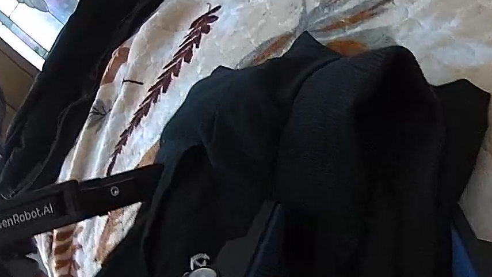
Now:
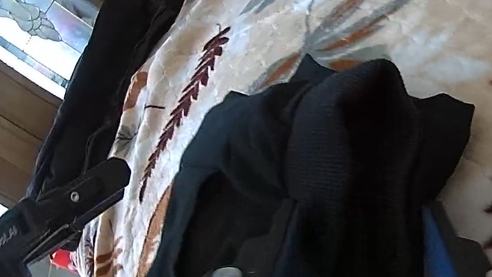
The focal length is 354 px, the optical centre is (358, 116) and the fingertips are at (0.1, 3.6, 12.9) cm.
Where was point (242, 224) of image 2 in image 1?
[224, 203]
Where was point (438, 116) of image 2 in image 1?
[457, 104]
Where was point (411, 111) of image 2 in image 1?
[433, 100]
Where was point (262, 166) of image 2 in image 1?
[251, 144]
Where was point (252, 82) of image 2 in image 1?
[239, 60]
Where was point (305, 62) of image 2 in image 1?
[304, 41]
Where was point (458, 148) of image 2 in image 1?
[478, 139]
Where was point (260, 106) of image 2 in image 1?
[255, 80]
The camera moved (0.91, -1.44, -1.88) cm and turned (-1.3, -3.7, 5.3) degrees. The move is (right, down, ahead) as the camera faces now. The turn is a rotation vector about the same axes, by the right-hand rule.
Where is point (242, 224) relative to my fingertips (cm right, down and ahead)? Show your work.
In image 1: (224, 203)
Lens distortion: too large to triangulate
Depth ≈ 14.6 cm
Right of the camera ≈ -5.1 cm
Down from the camera ≈ 4.8 cm
Offset = (right, down, depth) - fingertips = (-5.1, 4.8, 14.6) - (0.1, 3.6, 12.9) = (-5.2, 1.2, 1.7) cm
Between the fingers? no
